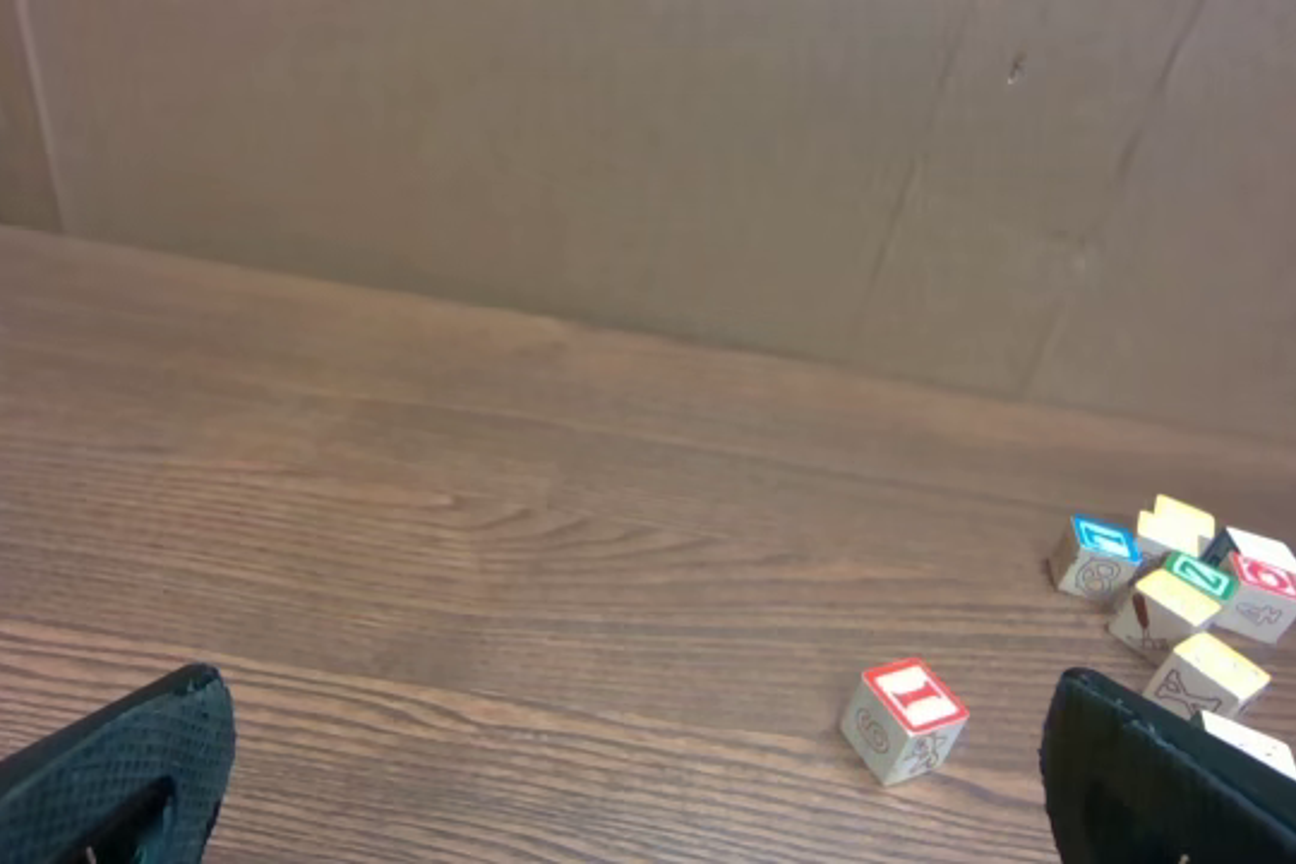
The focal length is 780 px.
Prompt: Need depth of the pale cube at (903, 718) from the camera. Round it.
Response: 0.28 meters

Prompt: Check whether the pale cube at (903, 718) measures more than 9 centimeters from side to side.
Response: no

